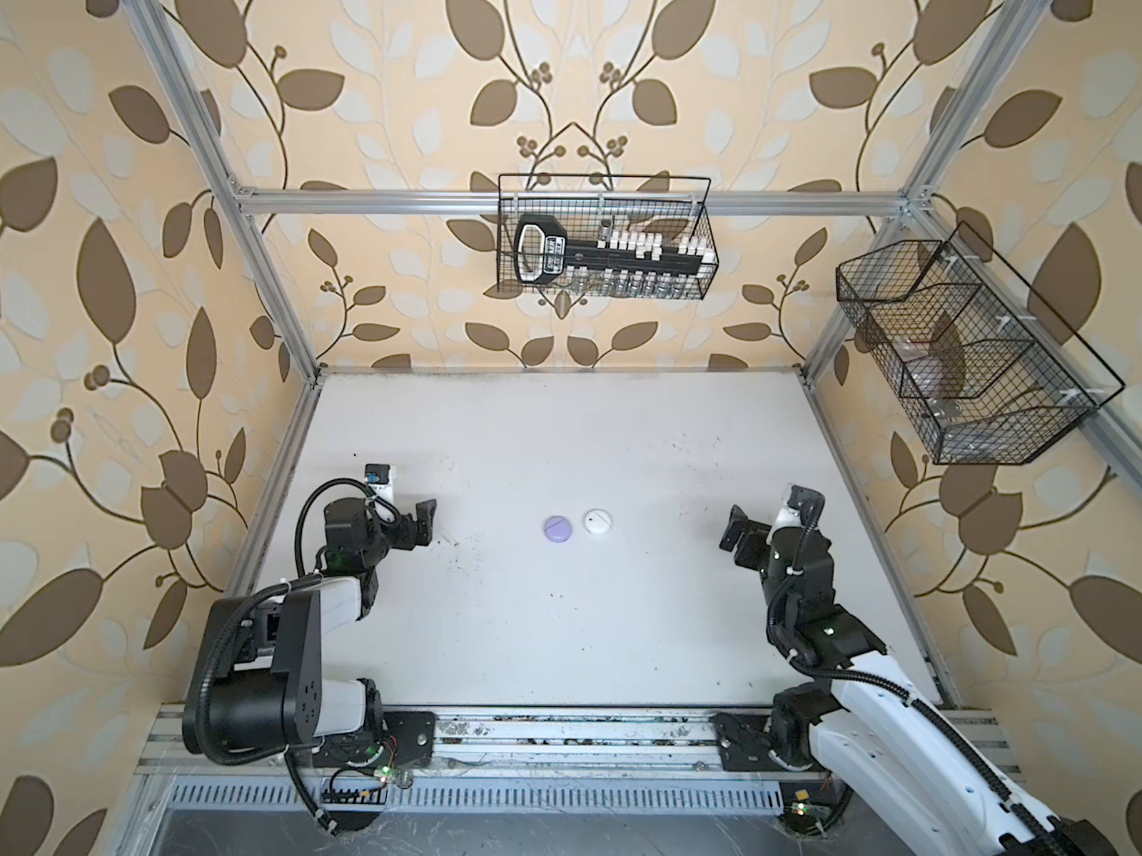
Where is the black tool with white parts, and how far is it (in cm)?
(544, 250), 84.7 cm
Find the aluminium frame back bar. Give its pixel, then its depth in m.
(245, 201), 0.932 m
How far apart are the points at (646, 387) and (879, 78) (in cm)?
65.6
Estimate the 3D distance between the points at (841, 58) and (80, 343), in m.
1.114
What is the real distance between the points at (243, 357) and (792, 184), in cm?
104.8
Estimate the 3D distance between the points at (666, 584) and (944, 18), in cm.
93.4
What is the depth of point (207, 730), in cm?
40.2
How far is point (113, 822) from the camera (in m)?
0.701
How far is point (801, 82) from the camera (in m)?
0.798
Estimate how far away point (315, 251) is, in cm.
103.1
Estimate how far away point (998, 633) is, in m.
0.770
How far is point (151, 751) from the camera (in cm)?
75.1
